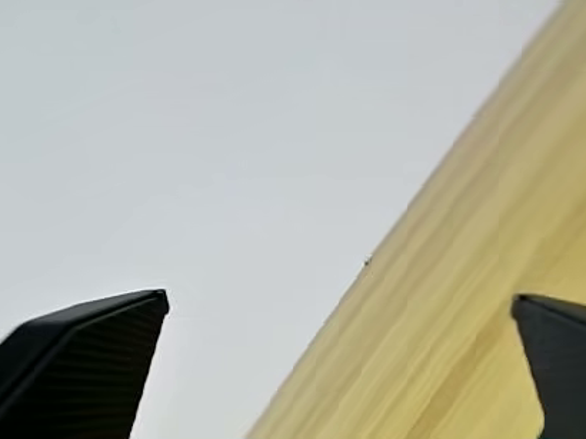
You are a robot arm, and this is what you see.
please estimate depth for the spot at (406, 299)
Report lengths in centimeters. 52.2
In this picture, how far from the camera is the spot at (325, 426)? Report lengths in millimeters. 499
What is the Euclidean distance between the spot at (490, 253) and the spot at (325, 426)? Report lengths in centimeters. 27.9
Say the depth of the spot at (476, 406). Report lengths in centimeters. 30.1
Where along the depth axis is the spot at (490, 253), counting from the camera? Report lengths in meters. 0.424
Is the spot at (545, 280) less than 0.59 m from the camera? yep
